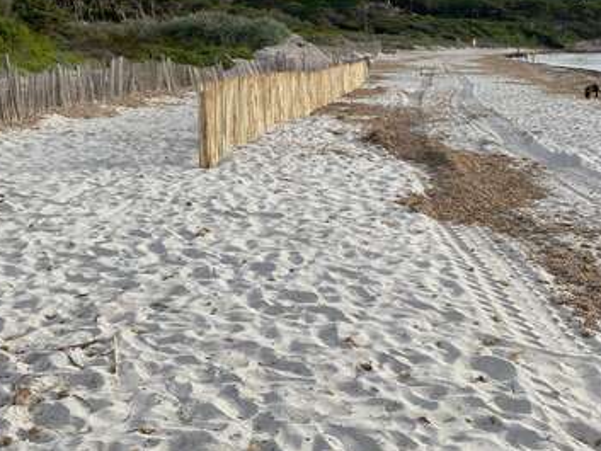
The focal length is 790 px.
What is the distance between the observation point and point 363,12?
253ft

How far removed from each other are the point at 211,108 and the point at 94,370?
21.4 ft

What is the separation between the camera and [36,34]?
23756mm

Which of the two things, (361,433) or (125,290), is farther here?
(125,290)

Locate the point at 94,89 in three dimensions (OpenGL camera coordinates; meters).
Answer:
(-4.15, 2.78, -16.31)

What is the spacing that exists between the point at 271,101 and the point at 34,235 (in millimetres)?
7630

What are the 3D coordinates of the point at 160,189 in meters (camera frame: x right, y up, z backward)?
(-1.52, 0.40, -8.83)

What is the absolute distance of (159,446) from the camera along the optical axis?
352 cm

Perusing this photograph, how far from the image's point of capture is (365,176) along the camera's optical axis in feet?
32.4

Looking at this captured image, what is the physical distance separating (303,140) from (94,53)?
49.4 feet

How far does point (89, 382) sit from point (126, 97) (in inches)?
563

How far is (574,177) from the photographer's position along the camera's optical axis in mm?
10561

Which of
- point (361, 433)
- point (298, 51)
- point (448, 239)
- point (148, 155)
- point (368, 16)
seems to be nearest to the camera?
point (361, 433)

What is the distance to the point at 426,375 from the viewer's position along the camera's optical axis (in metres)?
4.14

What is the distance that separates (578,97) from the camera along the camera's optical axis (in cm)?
2298

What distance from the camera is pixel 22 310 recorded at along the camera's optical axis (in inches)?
201

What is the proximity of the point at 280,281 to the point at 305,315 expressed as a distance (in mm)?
697

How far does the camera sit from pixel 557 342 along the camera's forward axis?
4.73 meters

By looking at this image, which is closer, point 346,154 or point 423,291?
point 423,291

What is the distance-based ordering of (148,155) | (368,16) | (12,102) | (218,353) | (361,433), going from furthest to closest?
1. (368,16)
2. (12,102)
3. (148,155)
4. (218,353)
5. (361,433)

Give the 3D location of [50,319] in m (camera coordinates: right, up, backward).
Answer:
(-1.50, -0.56, -4.97)

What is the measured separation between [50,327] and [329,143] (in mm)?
8227
